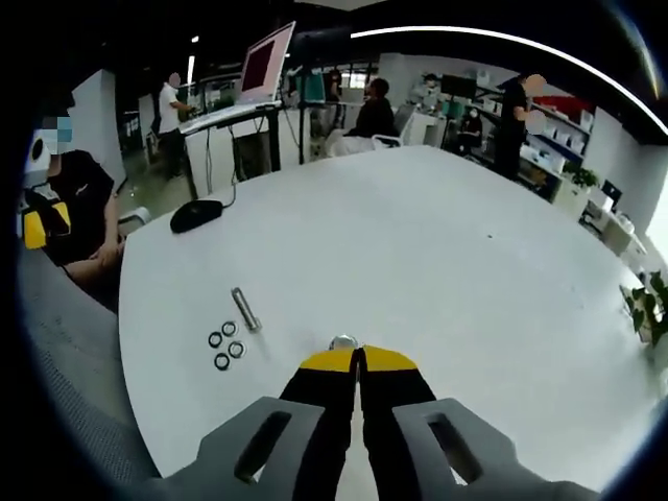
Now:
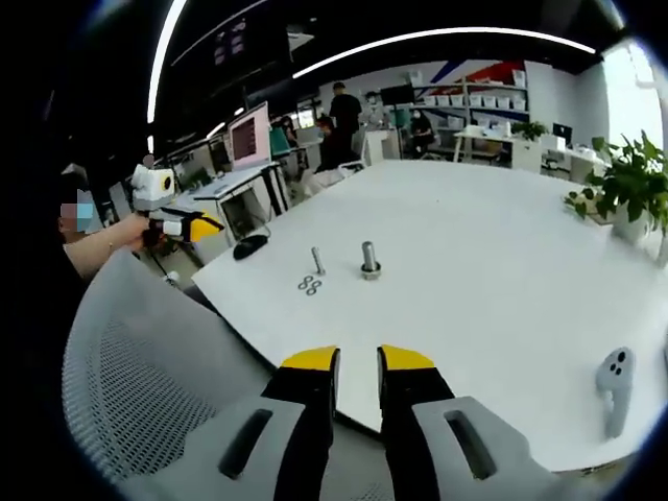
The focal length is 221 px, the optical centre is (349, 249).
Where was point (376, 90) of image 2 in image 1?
[438, 74]
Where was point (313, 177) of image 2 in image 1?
[342, 140]
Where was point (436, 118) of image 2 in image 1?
[489, 124]
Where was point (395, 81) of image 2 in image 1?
[459, 73]
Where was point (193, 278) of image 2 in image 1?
[129, 236]
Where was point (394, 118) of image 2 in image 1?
[447, 108]
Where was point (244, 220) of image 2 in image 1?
[256, 163]
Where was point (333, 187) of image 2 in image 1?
[349, 157]
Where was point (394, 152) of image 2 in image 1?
[436, 141]
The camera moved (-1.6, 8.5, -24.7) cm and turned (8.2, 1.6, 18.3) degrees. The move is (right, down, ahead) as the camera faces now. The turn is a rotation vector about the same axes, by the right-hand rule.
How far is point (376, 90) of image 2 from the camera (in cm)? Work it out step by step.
In image 1: (438, 74)
Lens distortion: too large to triangulate
Depth: about 471.4 cm
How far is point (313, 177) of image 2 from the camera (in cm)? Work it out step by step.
In image 1: (342, 140)
Lens distortion: too large to triangulate
Depth: about 231.4 cm
